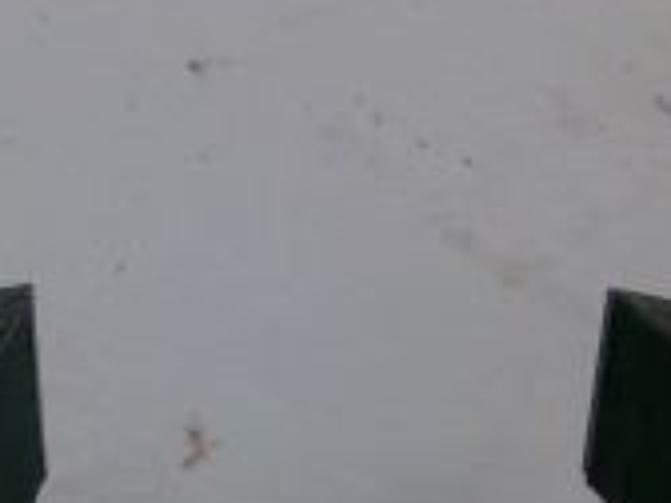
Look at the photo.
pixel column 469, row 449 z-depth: 18.7 cm.
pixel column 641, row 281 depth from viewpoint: 23.0 cm.
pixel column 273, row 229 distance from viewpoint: 22.7 cm.
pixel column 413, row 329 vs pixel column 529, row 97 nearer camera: Pixel column 413, row 329.
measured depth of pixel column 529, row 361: 20.7 cm.
